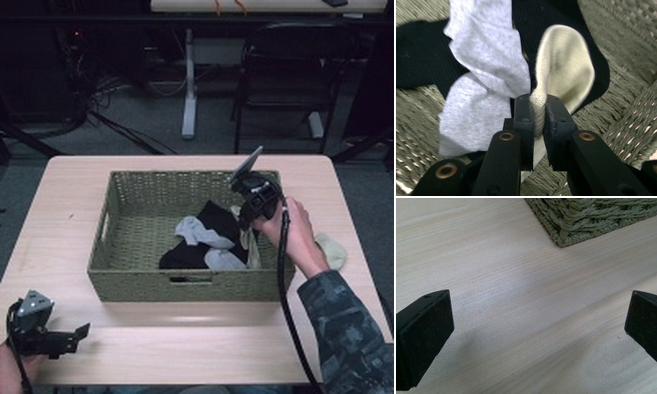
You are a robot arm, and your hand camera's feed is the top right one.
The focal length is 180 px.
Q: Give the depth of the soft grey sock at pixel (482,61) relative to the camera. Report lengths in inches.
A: 6.7in.
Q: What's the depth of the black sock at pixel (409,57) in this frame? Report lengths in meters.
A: 0.190m.
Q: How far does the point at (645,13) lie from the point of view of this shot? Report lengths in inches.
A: 6.6in.
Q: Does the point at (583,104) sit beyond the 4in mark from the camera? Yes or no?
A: Yes.
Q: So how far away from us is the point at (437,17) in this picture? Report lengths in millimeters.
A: 201mm.
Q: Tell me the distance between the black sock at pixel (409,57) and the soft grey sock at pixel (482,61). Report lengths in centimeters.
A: 8.9cm.
